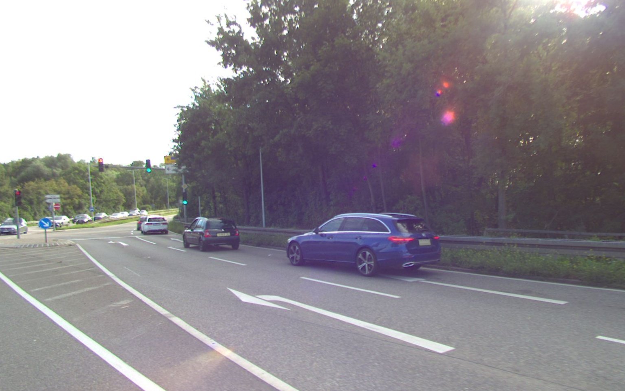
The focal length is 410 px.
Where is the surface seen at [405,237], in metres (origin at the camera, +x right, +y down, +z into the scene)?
(1.98, 0.87, 8.56)

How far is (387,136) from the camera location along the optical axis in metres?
14.7

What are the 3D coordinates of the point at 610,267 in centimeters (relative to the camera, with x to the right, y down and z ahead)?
(571, 134, 757)

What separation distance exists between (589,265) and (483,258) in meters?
2.26

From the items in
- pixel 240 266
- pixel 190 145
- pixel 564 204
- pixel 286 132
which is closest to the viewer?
pixel 240 266

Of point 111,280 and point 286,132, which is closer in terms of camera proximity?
point 111,280

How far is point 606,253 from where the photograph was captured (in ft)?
26.0

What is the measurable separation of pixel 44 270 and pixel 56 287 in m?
3.91

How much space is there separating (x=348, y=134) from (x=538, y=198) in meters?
7.30

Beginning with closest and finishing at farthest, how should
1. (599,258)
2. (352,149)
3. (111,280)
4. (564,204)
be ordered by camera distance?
(599,258) < (111,280) < (564,204) < (352,149)

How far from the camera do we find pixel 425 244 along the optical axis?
8485 mm

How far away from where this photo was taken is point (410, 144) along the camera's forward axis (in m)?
18.8

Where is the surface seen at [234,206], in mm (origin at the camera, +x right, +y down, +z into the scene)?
(-8528, 1178, 45094)

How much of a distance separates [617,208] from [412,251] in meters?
9.47

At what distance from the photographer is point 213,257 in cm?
1484

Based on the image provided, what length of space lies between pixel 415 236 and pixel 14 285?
9.03 meters

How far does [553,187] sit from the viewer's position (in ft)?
47.4

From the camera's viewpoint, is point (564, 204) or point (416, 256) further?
point (564, 204)

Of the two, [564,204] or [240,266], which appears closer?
[240,266]

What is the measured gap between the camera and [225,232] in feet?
53.2

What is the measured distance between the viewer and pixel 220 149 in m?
28.5

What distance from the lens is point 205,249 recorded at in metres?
16.1

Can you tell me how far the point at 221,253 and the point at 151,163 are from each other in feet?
74.8
